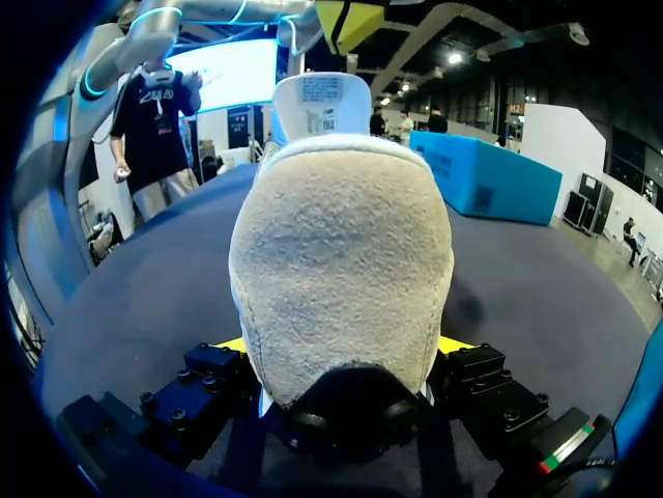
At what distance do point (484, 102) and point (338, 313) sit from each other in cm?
744.1

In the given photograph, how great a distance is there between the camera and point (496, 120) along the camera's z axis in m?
4.285

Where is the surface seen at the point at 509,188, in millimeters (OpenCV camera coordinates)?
(311, -127, 317)

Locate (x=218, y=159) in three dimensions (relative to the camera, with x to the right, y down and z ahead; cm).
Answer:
(-232.2, -173.8, 319.3)

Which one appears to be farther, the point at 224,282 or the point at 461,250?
the point at 461,250

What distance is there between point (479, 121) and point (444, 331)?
717.5cm

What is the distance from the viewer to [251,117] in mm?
3281

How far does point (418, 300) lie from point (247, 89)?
6.742 ft

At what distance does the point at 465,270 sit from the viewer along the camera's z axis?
0.214 m

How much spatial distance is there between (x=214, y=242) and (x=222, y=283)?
0.312 feet

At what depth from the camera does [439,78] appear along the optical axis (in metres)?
4.627

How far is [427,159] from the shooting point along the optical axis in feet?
1.572

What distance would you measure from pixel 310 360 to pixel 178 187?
3.761 feet

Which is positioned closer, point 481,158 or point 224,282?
point 224,282

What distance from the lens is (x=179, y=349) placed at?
117 mm

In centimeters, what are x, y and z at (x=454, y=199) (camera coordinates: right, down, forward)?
(20.9, -10.7, 37.5)

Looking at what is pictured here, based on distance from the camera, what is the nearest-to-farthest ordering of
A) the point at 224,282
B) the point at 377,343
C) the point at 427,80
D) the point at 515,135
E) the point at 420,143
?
the point at 377,343 → the point at 224,282 → the point at 420,143 → the point at 515,135 → the point at 427,80

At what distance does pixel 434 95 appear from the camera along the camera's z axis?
5230mm

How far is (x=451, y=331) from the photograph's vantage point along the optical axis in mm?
147

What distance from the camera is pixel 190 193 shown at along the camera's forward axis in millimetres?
471

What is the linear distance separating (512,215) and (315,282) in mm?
464

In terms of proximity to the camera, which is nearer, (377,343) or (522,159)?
(377,343)

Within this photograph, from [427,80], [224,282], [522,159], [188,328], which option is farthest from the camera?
[427,80]
